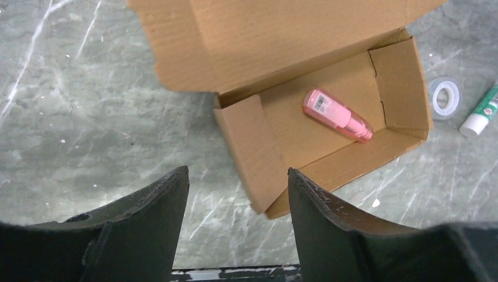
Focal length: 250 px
Q: The pink translucent tube would fall on which page of a book spread, right or left, if the image is printed as-is?
(A) left (B) right
A: (B)
Q: Relative to the gripper in the camera image, which side does the pink translucent tube leave unoccupied, left or right?
(A) right (B) left
A: (B)
